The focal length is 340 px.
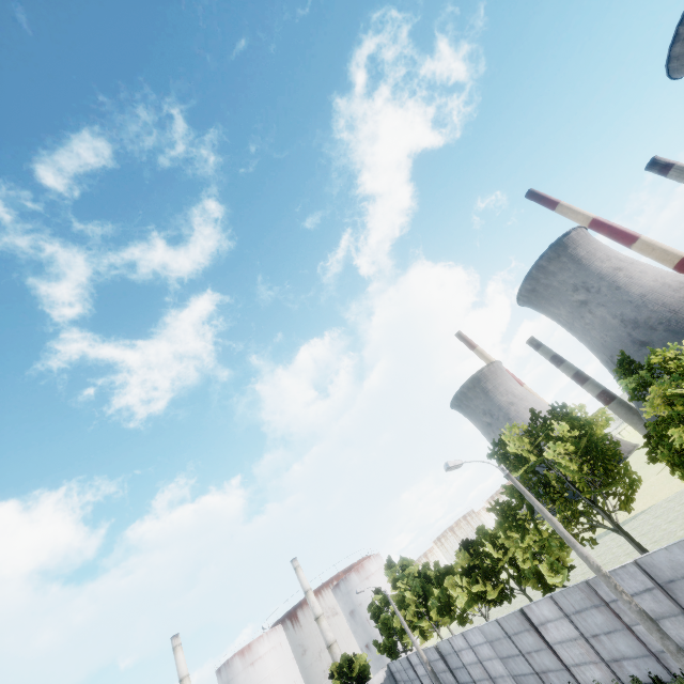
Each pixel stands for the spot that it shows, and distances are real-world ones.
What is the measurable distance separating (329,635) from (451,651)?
5011 centimetres

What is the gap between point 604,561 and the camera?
31266 mm

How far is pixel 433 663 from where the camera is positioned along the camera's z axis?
97.2 feet

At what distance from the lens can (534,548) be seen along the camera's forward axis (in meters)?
24.1

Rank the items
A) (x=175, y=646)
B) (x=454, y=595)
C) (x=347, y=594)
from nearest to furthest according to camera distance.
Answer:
1. (x=454, y=595)
2. (x=175, y=646)
3. (x=347, y=594)

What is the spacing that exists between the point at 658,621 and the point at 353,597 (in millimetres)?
71741

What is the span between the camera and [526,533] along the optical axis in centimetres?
1756

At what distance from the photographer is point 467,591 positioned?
90.9ft

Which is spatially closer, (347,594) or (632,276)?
(347,594)

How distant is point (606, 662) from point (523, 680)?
785 cm

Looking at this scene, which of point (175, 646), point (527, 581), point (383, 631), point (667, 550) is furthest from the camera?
point (175, 646)

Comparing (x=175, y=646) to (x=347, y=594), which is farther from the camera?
(x=347, y=594)

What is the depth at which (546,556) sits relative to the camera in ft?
74.1

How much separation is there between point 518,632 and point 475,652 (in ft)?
23.1

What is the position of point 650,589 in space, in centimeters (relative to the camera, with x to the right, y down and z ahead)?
(1159, 930, 1285)

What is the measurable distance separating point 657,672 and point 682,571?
5.46 metres

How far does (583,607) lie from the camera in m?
15.6

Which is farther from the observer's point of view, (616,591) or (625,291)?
(625,291)

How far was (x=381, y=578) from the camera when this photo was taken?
7219 cm

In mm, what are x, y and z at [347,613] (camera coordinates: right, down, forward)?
(1210, 55970, 70375)

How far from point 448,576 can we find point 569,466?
20515 mm

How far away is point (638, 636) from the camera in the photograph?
13742 millimetres

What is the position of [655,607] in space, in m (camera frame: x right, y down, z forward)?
(11.81, 10.00, 12.88)
